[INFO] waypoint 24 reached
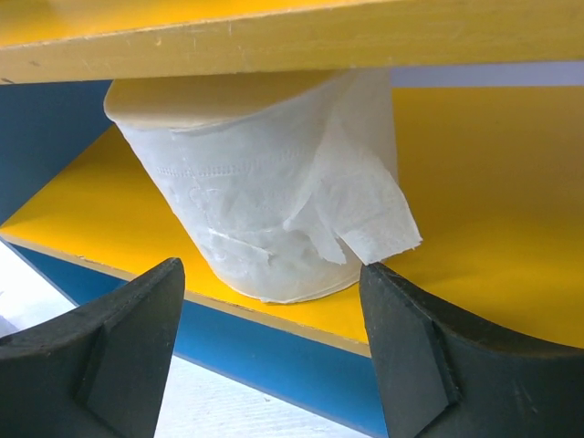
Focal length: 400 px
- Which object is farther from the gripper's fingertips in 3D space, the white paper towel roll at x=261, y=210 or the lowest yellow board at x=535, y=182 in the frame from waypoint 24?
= lowest yellow board
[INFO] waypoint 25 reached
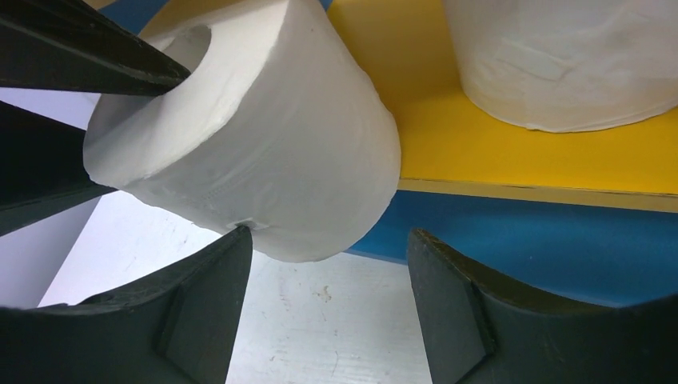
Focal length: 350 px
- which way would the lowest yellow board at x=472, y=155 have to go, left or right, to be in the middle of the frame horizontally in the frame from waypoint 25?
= left
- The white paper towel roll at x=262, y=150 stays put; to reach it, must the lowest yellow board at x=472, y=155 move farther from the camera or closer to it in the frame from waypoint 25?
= closer
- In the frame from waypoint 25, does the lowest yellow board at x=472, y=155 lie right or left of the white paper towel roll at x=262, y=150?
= right
